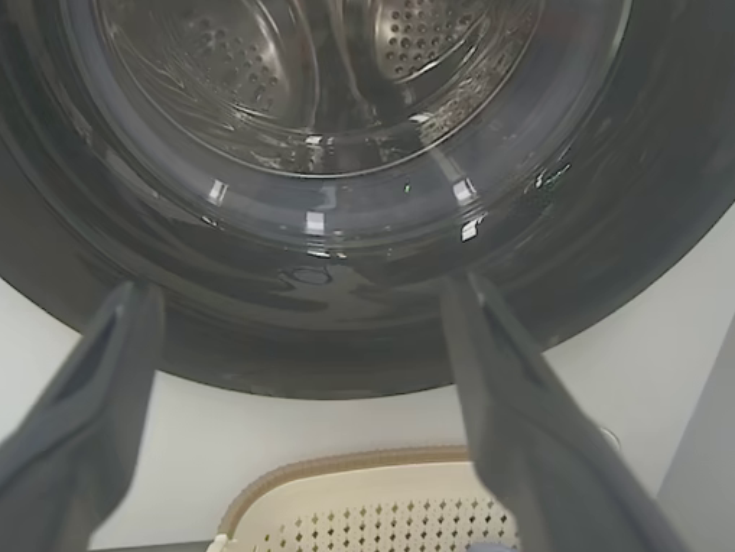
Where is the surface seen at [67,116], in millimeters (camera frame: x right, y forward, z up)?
(-157, 356, 82)

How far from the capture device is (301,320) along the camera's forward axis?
0.430 metres

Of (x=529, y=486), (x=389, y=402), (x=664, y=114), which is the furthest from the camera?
(x=389, y=402)

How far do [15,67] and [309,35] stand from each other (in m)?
0.158

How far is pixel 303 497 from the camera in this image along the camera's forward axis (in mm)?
531

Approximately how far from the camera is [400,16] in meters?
0.396

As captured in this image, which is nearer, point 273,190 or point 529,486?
point 529,486

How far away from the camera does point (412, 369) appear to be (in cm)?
45.4

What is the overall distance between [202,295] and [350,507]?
21.8 centimetres

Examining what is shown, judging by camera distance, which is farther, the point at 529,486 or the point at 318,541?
the point at 318,541

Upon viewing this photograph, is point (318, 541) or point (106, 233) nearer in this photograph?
point (106, 233)

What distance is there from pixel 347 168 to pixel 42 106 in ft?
0.594

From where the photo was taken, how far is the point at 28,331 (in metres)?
0.436

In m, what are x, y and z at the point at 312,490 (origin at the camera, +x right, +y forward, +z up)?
(-0.040, 0.531, -0.149)

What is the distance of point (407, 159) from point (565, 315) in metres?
0.131

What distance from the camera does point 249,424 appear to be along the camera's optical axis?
518mm

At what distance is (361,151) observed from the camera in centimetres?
44.0

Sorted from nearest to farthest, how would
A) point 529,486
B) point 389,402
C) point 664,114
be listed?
point 529,486, point 664,114, point 389,402

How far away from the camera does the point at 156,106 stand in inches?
15.16

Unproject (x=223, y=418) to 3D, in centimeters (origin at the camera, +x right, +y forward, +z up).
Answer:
(-10.1, 51.0, -9.7)

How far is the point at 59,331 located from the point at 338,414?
19.8 cm

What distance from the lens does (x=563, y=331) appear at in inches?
17.75

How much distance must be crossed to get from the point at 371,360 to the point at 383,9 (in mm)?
208
